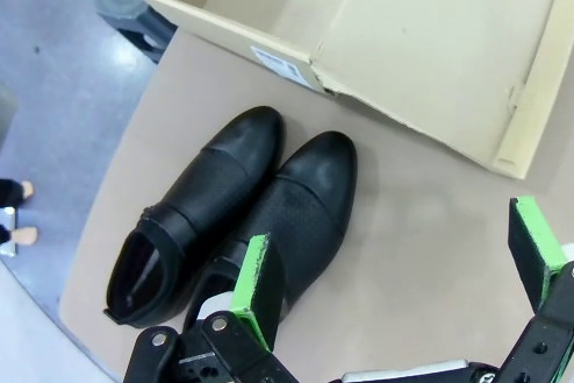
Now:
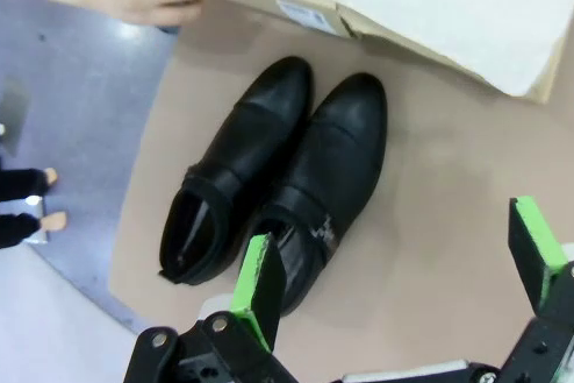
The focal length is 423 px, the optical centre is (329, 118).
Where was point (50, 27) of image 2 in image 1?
[46, 41]
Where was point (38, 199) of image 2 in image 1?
[12, 211]
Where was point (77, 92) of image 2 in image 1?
[64, 110]
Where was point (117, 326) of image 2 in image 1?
[75, 351]
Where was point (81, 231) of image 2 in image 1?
[51, 249]
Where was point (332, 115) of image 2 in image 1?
[298, 172]
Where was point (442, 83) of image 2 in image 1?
[418, 150]
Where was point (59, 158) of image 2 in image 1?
[38, 173]
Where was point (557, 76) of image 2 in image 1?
[540, 151]
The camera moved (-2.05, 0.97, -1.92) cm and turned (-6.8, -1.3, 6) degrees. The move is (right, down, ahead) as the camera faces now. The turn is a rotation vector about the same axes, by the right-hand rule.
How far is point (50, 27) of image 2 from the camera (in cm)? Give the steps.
Same point in image 1: (46, 41)
Lens distortion: too large to triangulate
Estimated depth ~ 179.5 cm
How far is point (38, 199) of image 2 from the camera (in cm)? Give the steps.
Same point in image 1: (12, 211)
Lens distortion: too large to triangulate
Estimated depth ~ 169.8 cm
